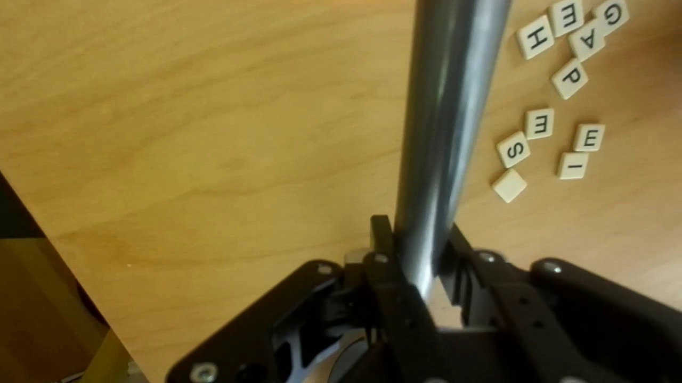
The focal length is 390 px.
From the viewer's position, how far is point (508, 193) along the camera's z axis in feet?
0.914

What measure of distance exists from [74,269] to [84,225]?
3.2 centimetres

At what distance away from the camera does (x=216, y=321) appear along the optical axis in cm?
27.9

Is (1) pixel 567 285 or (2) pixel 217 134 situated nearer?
(1) pixel 567 285

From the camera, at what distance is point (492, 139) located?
263 millimetres

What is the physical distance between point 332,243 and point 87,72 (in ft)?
0.569

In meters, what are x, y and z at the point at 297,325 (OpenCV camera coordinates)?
(-0.012, 0.034, 0.100)

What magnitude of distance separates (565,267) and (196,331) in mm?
246

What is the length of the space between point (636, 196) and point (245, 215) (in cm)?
29.4

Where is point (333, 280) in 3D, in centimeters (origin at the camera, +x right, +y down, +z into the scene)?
(-0.3, 2.6, 11.6)

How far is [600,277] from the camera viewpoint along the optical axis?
0.116m

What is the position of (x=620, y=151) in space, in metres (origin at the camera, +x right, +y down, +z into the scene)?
(0.201, -0.031, 0.284)

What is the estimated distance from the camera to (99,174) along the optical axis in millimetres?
225

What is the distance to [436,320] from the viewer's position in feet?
1.045

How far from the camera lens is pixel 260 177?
9.62 inches

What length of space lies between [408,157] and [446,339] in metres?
0.056

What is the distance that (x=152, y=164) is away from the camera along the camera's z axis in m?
0.229

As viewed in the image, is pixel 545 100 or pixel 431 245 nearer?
pixel 431 245

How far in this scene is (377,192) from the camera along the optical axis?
0.865 feet

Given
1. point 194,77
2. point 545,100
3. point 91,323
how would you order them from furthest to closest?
point 91,323 → point 545,100 → point 194,77

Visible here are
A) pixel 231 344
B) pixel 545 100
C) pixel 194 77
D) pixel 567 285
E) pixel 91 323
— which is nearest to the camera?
pixel 231 344

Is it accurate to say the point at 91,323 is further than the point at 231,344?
Yes

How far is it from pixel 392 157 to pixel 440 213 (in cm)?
12.9
